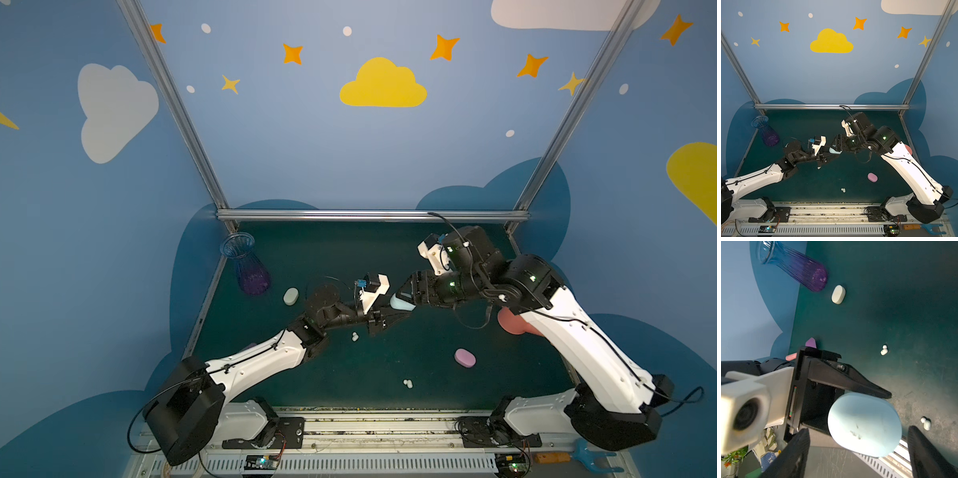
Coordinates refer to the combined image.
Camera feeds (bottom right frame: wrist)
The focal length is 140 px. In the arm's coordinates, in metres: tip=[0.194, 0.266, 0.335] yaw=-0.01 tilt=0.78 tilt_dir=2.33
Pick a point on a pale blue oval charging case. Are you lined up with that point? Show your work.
Pale blue oval charging case: pixel (865, 425)
Going straight down, the gripper lands at: (869, 429)
Gap right in the picture ~ -0.004 m
Gap up in the picture ~ 0.002 m
Picture right, in the arm's axes = (cos(yaw), sin(yaw)) = (cos(-0.01), sin(-0.01)) = (1.000, -0.010)
Picture up, in the arm's axes = (-sin(yaw), cos(yaw)) = (0.010, 1.000)
Move = gap right * picture right + gap up * picture up = -0.004 * (1.000, -0.010) + 0.002 * (0.010, 1.000) = (-0.004, 0.002) m
Goal = tip + move = (0.194, 0.266) + (-0.004, 0.002) = (0.190, 0.268) m
Distance to move = sqrt((-0.004)**2 + 0.002**2) = 0.004 m
Lined up (within 0.02 m)? 0.004 < 0.02, so yes
